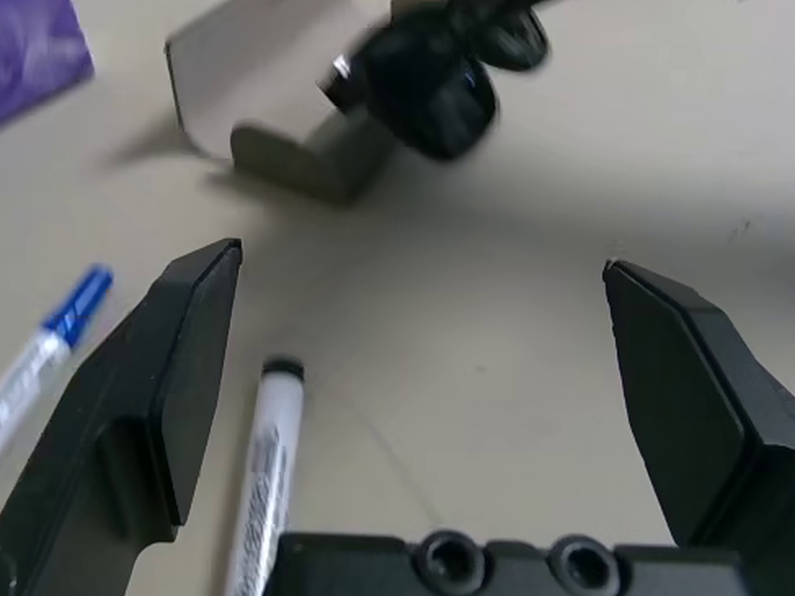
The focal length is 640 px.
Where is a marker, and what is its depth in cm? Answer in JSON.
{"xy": [278, 407], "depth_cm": 19.4}
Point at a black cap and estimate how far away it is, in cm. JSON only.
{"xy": [289, 366], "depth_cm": 20.6}
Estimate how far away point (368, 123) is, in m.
0.27
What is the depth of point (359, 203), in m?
0.28
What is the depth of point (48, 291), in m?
0.24
